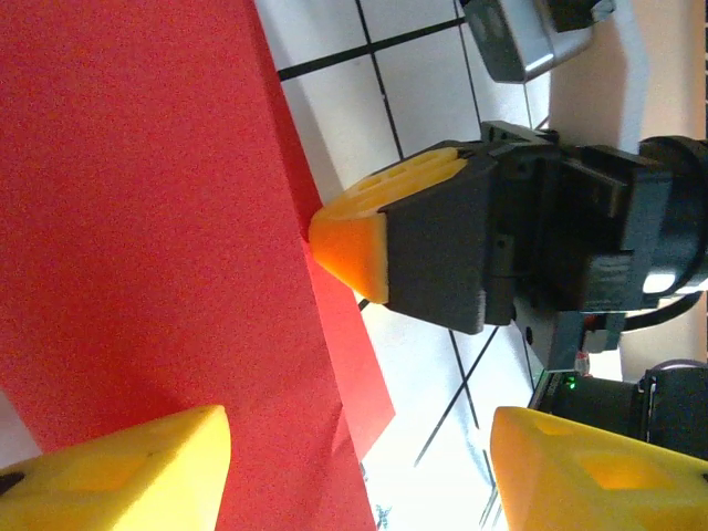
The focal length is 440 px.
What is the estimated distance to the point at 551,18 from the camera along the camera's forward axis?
12.3cm

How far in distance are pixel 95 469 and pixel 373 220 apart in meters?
0.096

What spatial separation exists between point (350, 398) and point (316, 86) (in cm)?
13.2

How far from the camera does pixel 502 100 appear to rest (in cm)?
32.1

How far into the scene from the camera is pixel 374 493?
209 mm

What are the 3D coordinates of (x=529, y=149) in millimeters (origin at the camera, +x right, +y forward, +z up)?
(55, 134, 36)

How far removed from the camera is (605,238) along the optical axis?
121mm

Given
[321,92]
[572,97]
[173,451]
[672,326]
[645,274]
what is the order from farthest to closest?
1. [672,326]
2. [321,92]
3. [572,97]
4. [645,274]
5. [173,451]

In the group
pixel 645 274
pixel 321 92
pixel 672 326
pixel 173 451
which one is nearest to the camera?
pixel 173 451

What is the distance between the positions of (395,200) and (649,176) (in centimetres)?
7.0

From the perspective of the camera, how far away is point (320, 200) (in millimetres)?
176

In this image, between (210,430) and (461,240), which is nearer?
(210,430)

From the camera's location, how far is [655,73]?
20.06 inches

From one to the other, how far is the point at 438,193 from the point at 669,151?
0.282 feet

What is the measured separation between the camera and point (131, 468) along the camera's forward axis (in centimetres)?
7.2

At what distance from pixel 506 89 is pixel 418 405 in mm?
239

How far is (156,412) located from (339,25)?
0.163 metres

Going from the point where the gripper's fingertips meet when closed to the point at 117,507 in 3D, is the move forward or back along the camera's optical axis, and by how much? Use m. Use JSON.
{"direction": "back", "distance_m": 0.037}

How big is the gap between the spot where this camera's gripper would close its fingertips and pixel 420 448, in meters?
0.161

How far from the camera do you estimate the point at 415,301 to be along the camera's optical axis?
0.490 ft

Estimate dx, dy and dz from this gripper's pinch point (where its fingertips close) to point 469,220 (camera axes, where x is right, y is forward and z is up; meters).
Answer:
(0.035, 0.042, 0.049)

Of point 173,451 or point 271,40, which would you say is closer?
point 173,451

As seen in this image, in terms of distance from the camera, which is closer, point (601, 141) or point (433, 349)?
point (601, 141)

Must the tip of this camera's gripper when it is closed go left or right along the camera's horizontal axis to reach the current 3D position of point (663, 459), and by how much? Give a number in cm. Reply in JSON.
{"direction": "right", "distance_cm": 4.7}

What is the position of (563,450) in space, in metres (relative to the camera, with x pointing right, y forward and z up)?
(0.035, 0.071, -0.030)

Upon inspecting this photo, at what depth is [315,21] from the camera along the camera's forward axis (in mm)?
173

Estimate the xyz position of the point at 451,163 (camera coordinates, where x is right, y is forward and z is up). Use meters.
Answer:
(0.035, 0.151, 0.036)
